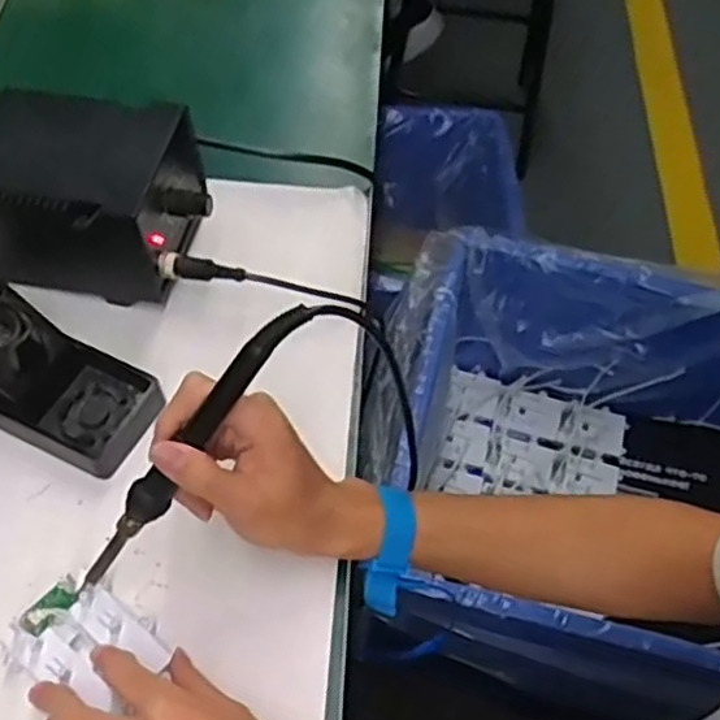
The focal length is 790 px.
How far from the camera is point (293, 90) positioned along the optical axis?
73.5 cm

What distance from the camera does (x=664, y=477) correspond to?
36.63 inches

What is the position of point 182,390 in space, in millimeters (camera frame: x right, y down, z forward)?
(-91, 17, 404)

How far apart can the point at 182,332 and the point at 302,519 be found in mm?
206

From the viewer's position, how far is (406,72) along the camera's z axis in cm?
164.5

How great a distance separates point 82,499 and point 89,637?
0.091m

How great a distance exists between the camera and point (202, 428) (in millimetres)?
396

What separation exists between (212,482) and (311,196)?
0.317 meters

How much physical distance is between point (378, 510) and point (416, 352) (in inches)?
13.81

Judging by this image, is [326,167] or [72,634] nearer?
[72,634]

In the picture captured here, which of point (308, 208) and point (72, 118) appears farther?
point (308, 208)

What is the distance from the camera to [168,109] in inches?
21.97

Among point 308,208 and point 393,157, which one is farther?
point 393,157

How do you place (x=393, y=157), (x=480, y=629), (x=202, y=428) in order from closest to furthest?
(x=202, y=428) → (x=480, y=629) → (x=393, y=157)

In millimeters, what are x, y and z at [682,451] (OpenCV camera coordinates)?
(394, 116, 971)

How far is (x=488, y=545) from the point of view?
45.0cm

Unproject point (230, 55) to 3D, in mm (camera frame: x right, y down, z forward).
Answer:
(-113, -260, 728)

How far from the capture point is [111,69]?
70.6 centimetres

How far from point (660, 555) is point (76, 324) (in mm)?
418

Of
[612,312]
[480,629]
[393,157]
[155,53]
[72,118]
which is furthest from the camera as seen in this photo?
[393,157]

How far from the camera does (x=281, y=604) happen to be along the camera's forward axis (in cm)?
44.6

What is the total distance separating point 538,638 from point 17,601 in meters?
0.398

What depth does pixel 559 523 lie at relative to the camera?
46.6 cm
